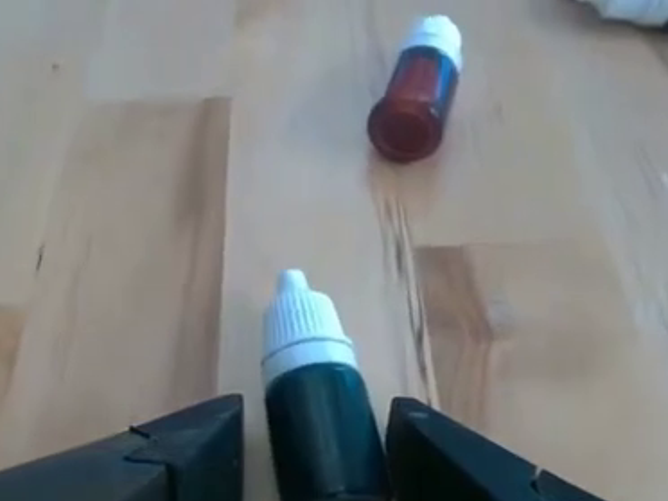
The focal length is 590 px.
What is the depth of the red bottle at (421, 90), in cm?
13.4
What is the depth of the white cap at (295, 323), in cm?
10.9
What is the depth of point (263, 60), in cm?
15.5
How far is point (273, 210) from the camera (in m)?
0.129
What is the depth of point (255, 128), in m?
0.142
